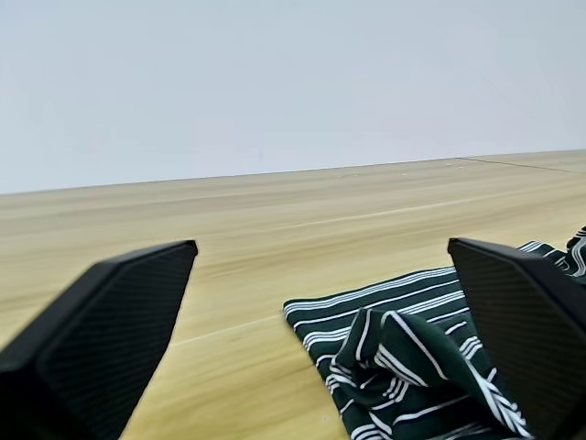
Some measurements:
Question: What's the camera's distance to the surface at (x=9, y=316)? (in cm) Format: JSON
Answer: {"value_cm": 22.4}

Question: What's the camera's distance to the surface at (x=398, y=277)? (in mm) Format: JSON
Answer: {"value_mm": 258}

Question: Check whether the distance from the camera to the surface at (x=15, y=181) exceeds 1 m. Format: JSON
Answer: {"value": false}

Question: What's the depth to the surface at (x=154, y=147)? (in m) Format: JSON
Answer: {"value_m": 0.586}

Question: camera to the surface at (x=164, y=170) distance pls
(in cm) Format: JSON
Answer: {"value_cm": 60.8}

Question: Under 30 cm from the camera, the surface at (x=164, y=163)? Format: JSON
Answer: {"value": false}

